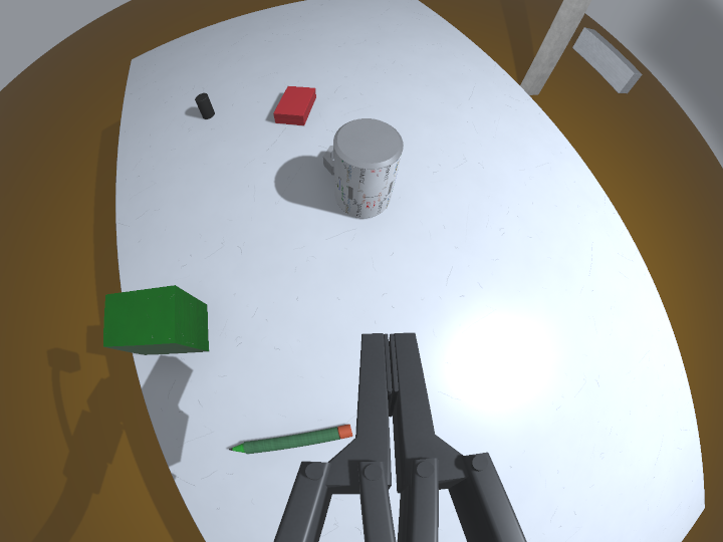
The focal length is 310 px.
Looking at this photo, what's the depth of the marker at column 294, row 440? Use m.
It's about 0.294 metres away.
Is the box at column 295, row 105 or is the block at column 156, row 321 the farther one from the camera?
The box is further.
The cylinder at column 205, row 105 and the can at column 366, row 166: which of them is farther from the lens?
The cylinder.
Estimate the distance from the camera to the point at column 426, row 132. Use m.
Roughly 0.457 metres.
